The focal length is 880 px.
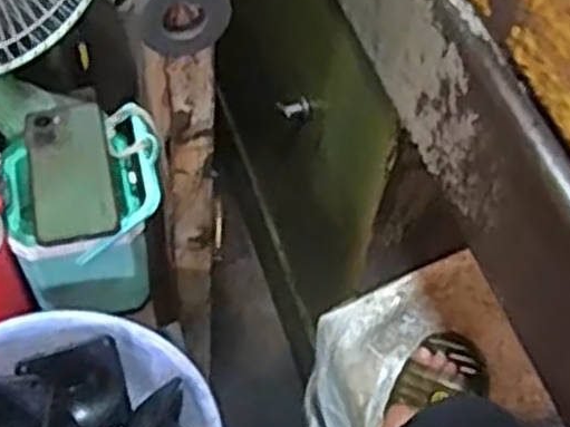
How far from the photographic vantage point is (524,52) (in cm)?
60.7

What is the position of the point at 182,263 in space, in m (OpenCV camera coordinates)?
(-0.106, 0.052, 0.905)

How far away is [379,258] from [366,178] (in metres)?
0.156

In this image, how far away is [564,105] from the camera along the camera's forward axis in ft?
1.900

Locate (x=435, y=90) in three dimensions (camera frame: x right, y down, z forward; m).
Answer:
(0.121, -0.099, 0.717)

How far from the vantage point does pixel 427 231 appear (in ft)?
3.479

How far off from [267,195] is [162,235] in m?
0.492

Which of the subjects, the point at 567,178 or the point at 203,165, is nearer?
the point at 567,178

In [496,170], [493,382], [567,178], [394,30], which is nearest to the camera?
[567,178]

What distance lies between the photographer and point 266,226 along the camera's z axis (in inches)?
54.47

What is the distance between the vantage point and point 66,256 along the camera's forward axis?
0.825 metres

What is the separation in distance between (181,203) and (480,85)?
0.318m

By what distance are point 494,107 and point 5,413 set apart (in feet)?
1.640

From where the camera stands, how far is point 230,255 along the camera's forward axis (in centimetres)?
151.8

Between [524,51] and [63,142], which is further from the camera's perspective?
[63,142]

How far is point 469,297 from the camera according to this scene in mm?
1027

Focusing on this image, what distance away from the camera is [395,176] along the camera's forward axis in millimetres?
902

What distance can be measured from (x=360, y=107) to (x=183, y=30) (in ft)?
1.029

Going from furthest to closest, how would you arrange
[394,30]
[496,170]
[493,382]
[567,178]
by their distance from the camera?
[493,382] > [394,30] > [496,170] > [567,178]

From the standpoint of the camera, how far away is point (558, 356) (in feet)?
2.011

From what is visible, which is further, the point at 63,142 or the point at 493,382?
the point at 493,382

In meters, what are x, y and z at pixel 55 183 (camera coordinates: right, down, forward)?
(-0.216, -0.028, 0.822)

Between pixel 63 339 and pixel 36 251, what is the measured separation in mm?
87
